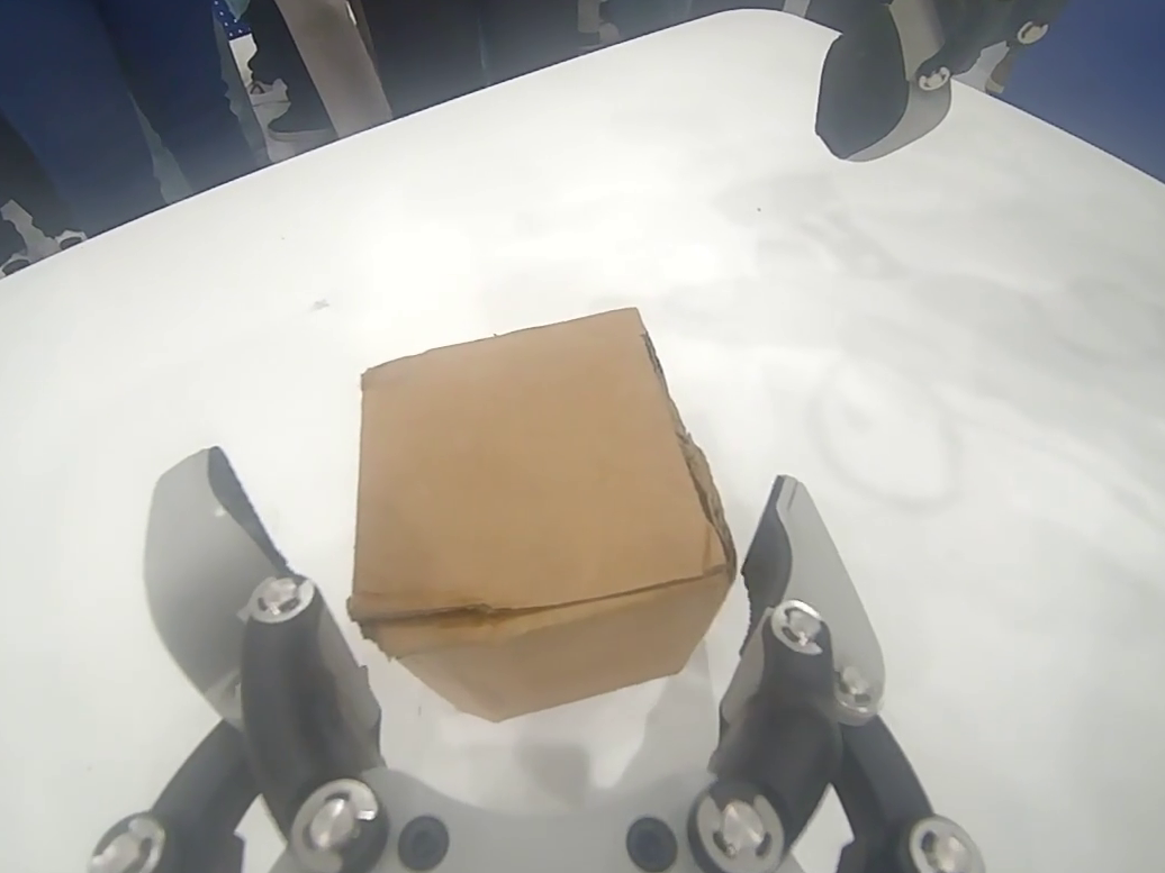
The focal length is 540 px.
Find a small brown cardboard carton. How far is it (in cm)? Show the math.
Position in the image: (547, 552)
Edge pixels: (355, 565), (707, 469)
Size in pixels = √((707 − 355)² + (565 − 469)²) = 365 px
Real size ≈ 8.4 cm
Depth = focal length × real size / size in pixels = 540 × 8.4 / 365 = 12.4 cm
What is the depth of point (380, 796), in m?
0.062
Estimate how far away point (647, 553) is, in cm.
11.2
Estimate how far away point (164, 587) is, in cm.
8.1
